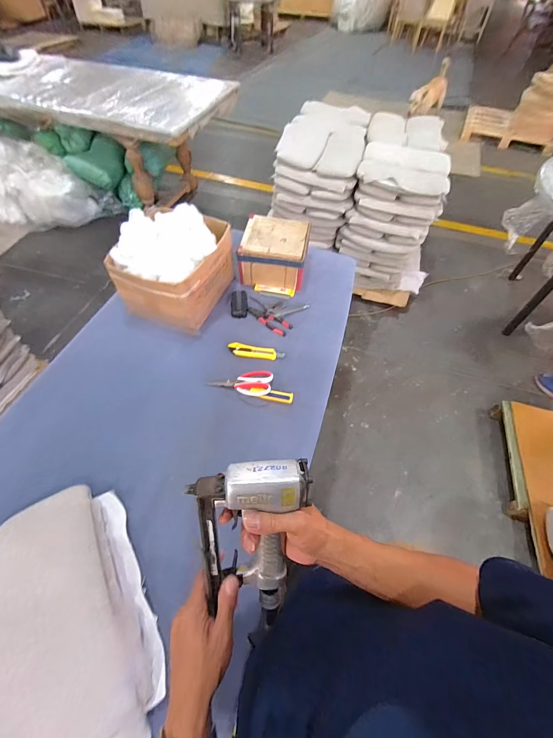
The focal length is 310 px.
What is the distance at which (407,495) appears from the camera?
4.614 feet

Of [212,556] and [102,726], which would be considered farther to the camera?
[102,726]

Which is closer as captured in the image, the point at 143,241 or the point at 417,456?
the point at 143,241

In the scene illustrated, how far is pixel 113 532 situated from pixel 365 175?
1.769m

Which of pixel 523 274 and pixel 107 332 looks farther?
pixel 523 274

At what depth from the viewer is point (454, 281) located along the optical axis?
2266 millimetres

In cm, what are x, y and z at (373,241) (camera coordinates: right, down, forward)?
(56.4, -74.5, 180.7)

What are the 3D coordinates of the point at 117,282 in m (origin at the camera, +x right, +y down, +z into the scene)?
(-0.447, -0.244, 0.872)

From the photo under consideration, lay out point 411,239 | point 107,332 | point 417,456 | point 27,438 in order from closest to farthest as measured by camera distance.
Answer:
1. point 27,438
2. point 107,332
3. point 417,456
4. point 411,239

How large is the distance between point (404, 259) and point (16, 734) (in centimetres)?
212.9

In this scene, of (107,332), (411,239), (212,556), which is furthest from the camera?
(411,239)

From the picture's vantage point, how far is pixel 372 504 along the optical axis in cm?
140.6

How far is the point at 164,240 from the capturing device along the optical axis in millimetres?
855

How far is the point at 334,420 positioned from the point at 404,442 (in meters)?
0.360

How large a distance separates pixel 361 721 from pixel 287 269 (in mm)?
967

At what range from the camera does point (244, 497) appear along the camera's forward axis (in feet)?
1.076

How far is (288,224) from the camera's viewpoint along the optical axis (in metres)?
1.056

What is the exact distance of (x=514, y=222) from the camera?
1670 millimetres

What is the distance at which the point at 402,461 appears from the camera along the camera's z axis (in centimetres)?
149.8

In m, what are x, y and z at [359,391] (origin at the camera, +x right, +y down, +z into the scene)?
(0.466, 0.126, 1.732)

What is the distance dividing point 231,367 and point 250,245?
0.408m

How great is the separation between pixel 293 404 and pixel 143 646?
1.820 feet

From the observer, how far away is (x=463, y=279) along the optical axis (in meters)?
2.233
